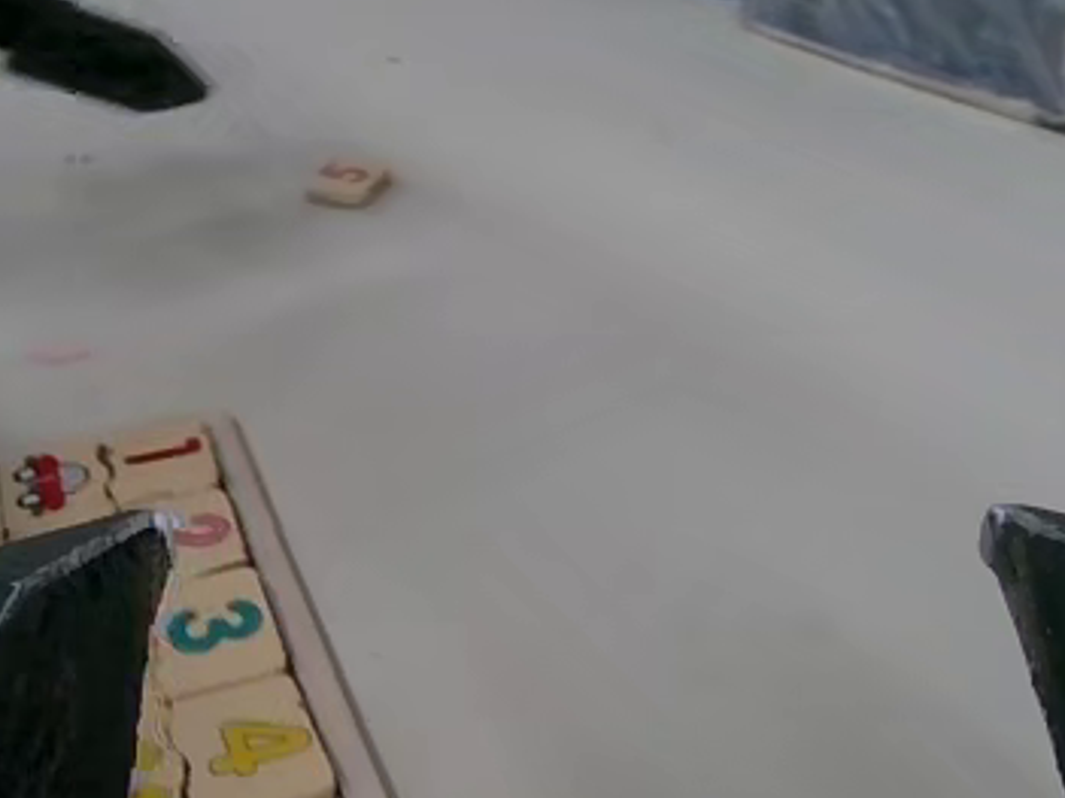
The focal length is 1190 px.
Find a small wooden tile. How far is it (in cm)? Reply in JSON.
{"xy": [259, 766], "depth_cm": 23.5}
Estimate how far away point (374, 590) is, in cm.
28.3
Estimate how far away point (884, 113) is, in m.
0.554
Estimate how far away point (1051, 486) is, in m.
0.311
